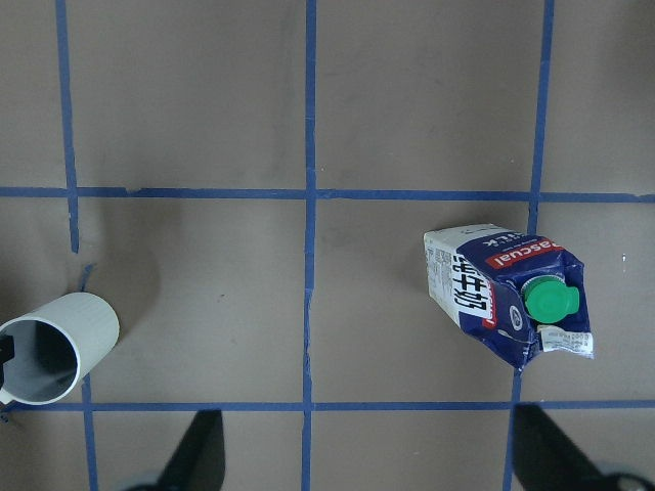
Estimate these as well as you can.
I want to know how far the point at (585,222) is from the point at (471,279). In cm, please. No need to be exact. 21 centimeters
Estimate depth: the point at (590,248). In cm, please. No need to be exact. 51 centimeters
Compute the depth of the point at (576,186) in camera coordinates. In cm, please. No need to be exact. 50 centimeters
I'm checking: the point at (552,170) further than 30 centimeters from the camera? yes
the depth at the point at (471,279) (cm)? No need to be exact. 39 centimeters
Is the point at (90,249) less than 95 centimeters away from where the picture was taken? yes
